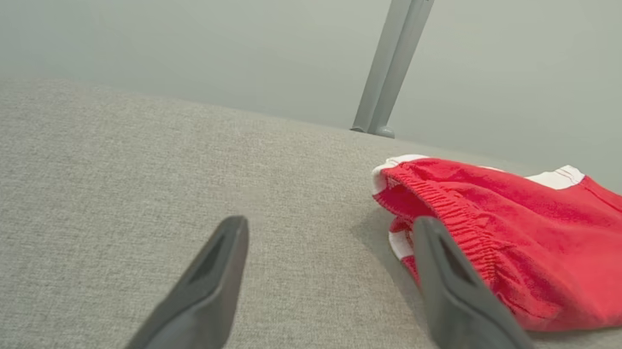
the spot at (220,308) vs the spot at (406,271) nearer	The spot at (220,308).
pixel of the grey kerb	Not in this picture.
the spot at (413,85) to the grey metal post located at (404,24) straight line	0.109 m.
